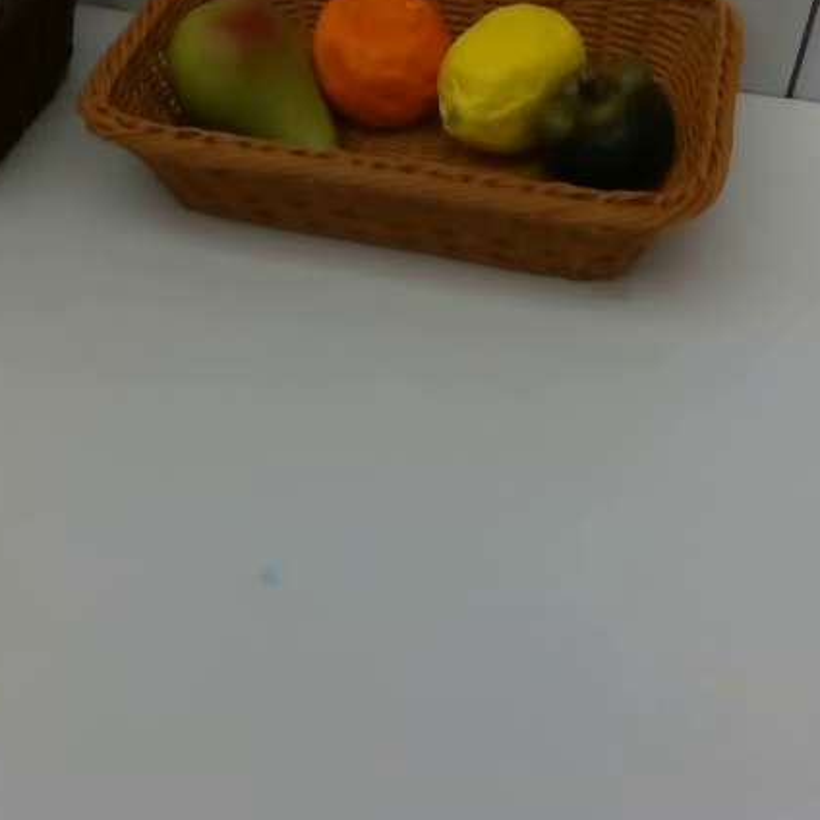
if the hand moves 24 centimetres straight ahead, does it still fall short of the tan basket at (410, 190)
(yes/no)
yes
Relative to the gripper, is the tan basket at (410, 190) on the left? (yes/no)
no
